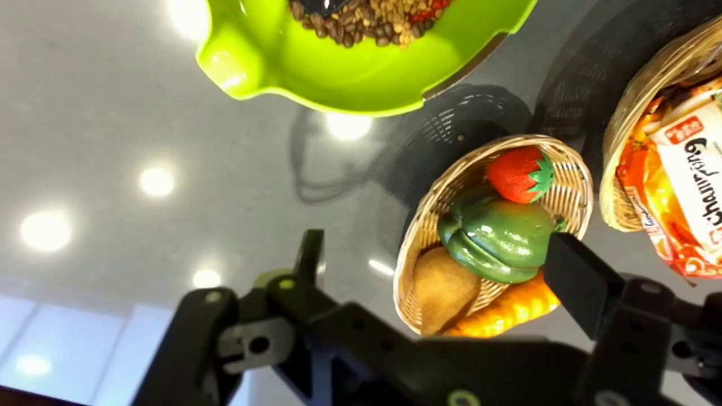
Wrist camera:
Jaw opening for the strawberry? Measure in centimeters. A rough figure will do. Don't use digits. Answer: Four centimetres
If I'm looking through this camera, how far away is the strawberry? Measure in centimeters. A rough figure will do. Don't use digits. Answer: Thirty-two centimetres
Need depth of the basket from the camera. Measure in centimeters. A rough figure will do. Don't use digits. Answer: Thirty-five centimetres
